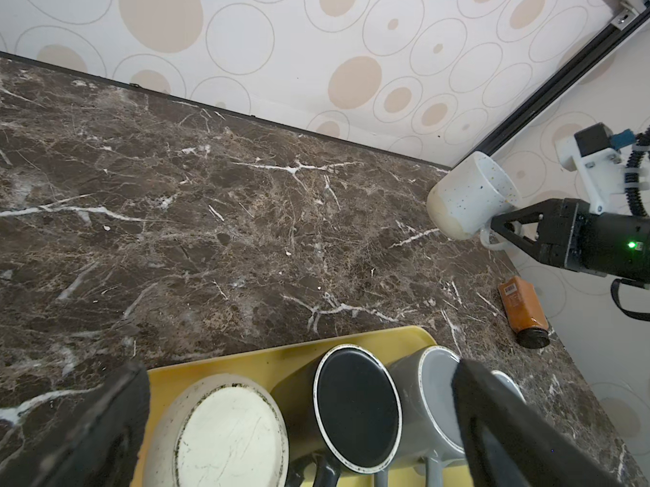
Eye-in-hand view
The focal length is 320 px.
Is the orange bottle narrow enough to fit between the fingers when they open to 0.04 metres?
no
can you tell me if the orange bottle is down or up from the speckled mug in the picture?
down
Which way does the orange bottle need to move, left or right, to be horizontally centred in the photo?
left
